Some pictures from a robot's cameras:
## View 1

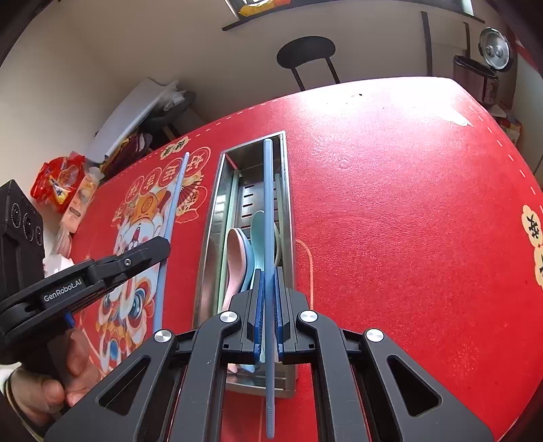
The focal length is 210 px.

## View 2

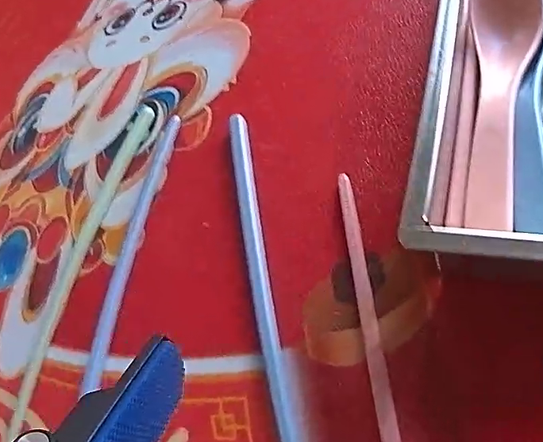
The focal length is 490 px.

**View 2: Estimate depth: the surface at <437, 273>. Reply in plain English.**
6.6 inches from the camera.

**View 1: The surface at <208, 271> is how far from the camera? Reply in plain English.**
About 7.9 inches from the camera.

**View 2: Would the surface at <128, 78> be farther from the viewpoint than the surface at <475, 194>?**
Yes

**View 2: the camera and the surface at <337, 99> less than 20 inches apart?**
Yes

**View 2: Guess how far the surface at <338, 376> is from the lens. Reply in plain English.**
Maybe 6.4 inches.

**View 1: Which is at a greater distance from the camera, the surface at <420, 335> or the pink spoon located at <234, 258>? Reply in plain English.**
The pink spoon located at <234, 258> is further away.

